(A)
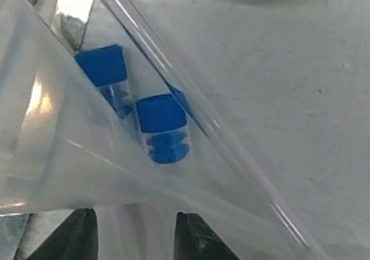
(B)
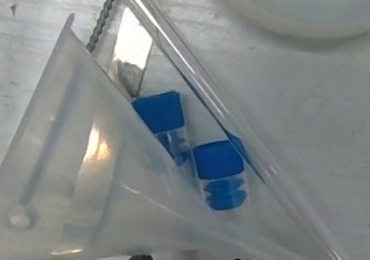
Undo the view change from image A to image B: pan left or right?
right
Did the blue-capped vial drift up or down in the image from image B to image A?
up
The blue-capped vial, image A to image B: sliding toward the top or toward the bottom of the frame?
toward the bottom
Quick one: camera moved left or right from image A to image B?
left
